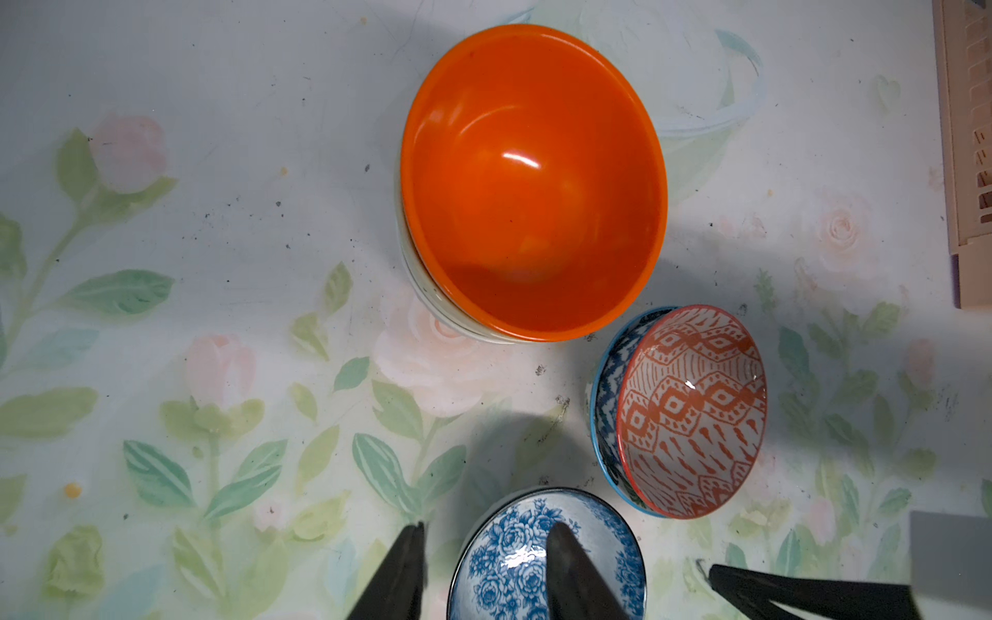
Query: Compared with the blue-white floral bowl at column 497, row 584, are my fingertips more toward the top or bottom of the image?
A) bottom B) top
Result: B)
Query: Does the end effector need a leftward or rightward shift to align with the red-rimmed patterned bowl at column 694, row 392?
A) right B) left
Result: A)
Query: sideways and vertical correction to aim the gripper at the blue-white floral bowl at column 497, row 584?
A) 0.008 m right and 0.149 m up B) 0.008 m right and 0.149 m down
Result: B)
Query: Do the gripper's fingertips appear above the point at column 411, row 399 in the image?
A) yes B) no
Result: B)
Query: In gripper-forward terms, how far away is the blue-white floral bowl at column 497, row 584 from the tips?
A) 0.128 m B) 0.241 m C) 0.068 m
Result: C)
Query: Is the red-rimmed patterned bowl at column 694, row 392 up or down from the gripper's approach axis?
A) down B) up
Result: A)
